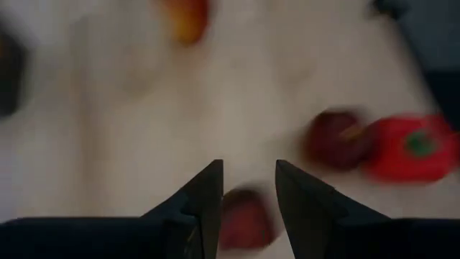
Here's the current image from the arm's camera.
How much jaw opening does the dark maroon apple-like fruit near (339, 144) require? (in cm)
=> 5.9 cm
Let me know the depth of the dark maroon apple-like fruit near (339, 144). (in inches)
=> 8.2 in
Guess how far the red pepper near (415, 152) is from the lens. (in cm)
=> 22.1 cm
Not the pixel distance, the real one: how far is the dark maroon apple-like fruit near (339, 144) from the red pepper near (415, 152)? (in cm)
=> 8.1 cm
